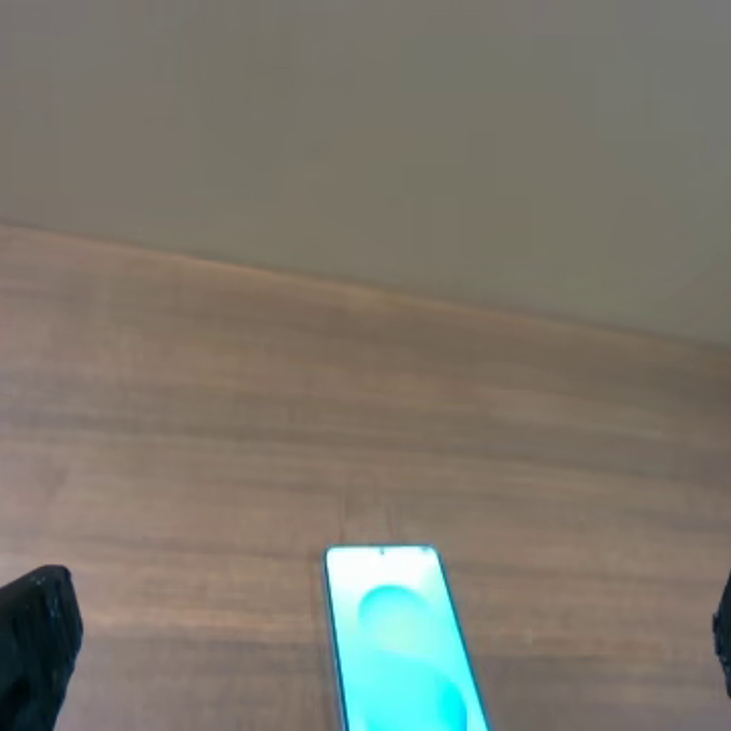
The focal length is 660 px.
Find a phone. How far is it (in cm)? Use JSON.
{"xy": [409, 689], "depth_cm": 31.9}
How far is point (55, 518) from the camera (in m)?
0.350
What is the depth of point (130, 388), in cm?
44.4
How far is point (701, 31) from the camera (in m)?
0.539
